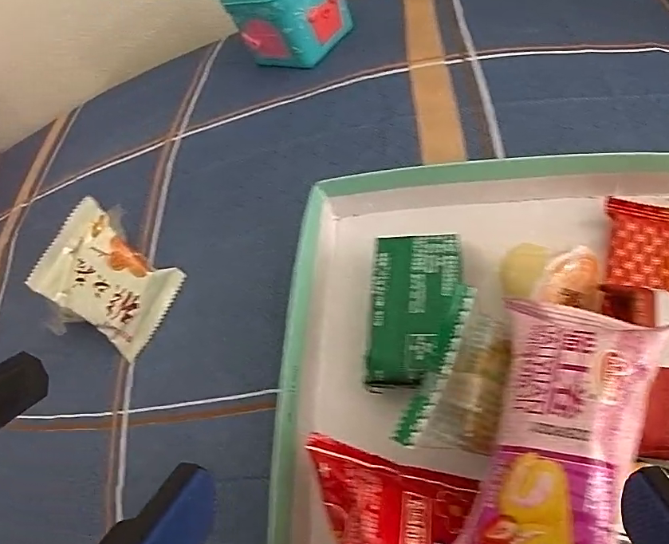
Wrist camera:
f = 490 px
How far off is the green-rimmed white tray located at (574,172) from whoever took this picture? Reply in plain English.
0.229 m or so.

Distance of the green-rimmed white tray located at (574,172) relative to the point at (615,443)? Reply in plain English.
Roughly 0.152 m in a straight line.

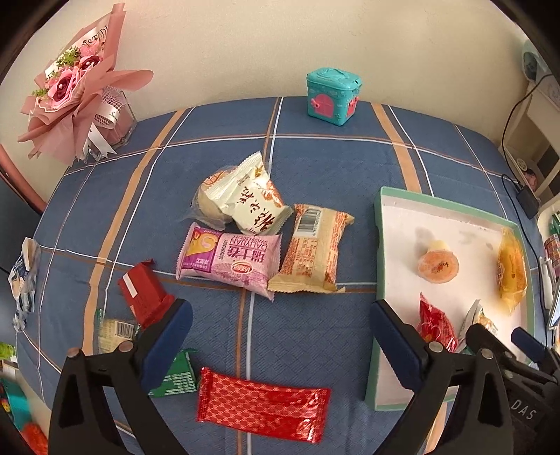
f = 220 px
How far off is the dark red pack located at (143,292) from whoever took this picture? Reply in plain English.
0.188 m or so.

Distance of the blue plaid cloth located at (315,168) relative to the dark red pack located at (143,292)? Reply in plain English.
Roughly 0.255 m in a straight line.

